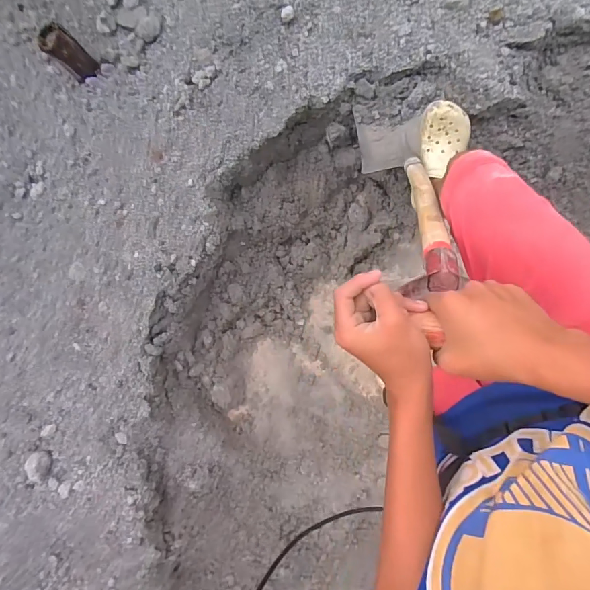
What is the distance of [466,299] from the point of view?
0.329 metres

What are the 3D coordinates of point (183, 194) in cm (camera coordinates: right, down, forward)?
(-32.9, -29.7, 121.7)

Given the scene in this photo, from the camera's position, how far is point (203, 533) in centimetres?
129.5

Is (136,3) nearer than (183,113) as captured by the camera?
No

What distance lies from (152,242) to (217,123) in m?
0.399

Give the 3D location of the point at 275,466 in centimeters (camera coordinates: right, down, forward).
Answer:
(-6.0, 53.5, 128.7)

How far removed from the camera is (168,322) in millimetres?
1258

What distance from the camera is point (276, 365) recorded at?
4.495 feet

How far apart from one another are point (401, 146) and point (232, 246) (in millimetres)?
551

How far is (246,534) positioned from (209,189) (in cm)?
108.1

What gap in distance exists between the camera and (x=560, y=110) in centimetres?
108.8

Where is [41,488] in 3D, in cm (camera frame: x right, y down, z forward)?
(-77.7, 59.4, 125.9)

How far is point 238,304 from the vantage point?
134.1 centimetres

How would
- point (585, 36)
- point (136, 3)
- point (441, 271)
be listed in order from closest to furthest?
point (441, 271) → point (585, 36) → point (136, 3)

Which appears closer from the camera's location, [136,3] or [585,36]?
[585,36]

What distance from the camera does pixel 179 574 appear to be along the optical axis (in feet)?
4.201

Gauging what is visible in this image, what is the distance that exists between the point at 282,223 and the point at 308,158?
0.215 metres

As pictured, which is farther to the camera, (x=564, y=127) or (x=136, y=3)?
(x=136, y=3)

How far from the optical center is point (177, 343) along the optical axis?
129.5 cm

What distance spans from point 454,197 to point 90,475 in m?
1.288

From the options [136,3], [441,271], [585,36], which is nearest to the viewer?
[441,271]

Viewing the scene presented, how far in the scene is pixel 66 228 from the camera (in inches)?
50.95

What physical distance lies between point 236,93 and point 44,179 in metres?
0.698
